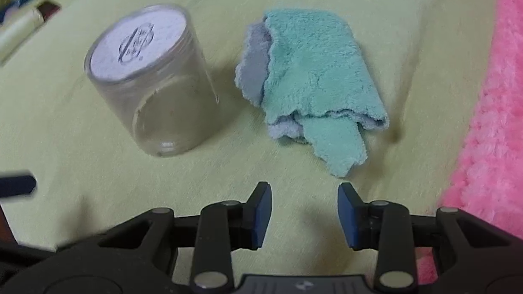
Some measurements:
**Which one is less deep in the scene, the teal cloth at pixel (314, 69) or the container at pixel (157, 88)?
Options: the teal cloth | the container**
the container

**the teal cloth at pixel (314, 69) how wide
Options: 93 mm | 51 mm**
93 mm

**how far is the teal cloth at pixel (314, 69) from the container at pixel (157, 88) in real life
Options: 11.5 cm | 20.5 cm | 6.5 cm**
11.5 cm

